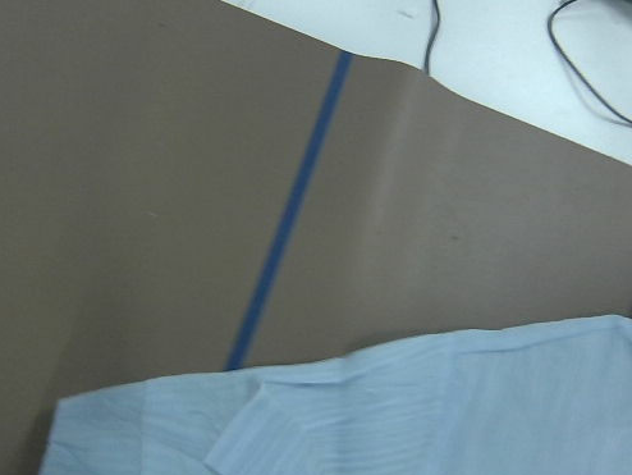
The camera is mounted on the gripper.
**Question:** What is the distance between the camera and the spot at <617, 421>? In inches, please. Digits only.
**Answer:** 16.5

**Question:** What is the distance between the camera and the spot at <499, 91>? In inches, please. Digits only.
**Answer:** 24.2

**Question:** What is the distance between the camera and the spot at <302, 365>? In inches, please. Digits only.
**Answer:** 14.7

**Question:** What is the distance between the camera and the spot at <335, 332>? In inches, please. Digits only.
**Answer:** 15.3

